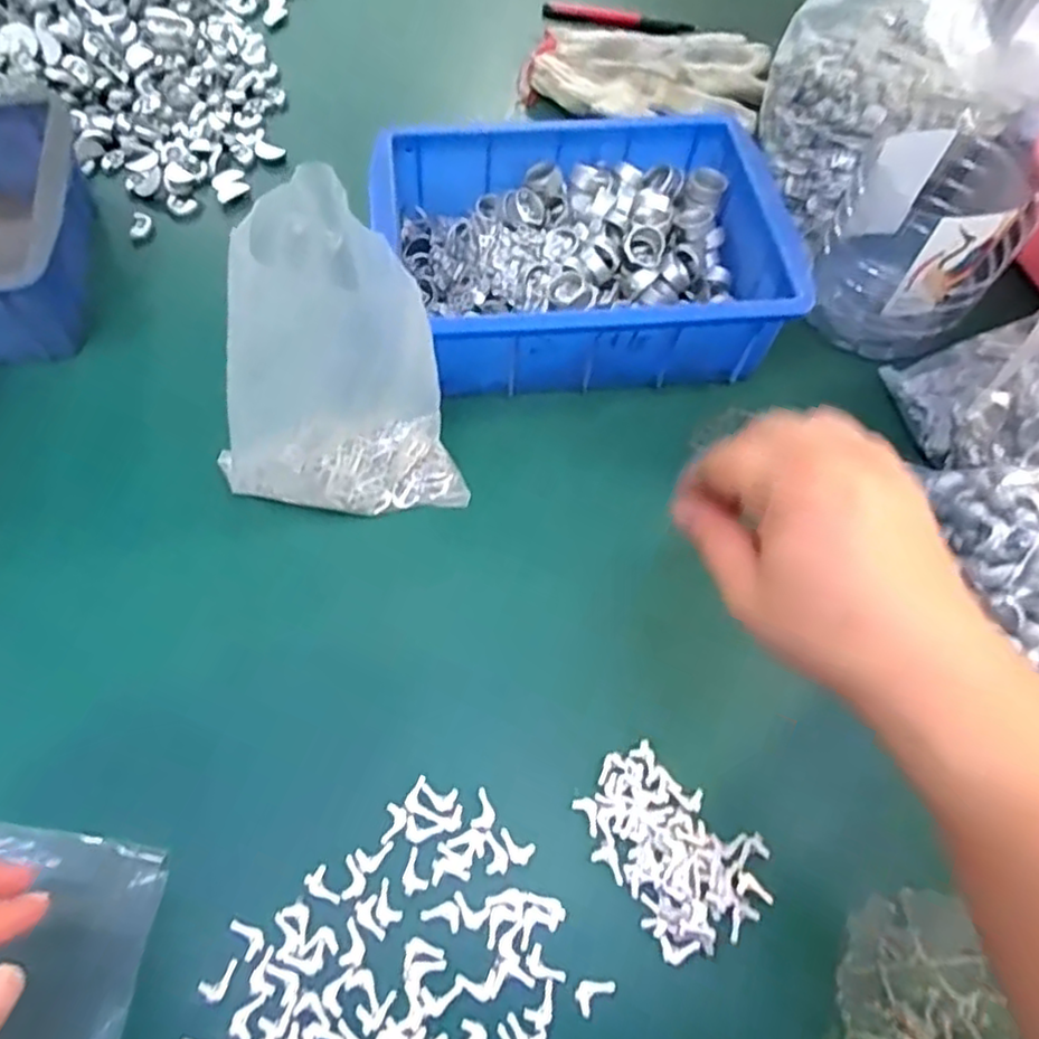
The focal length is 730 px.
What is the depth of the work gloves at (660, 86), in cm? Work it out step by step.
Edges: (521, 67), (765, 89)
True size ≈ 20.4 cm
Size in pixels = √((765 - 521)² + (89 - 67)²) = 245 px
Depth = focal length · true size / size in pixels = 730 · 20.4 / 245 = 60.8 cm
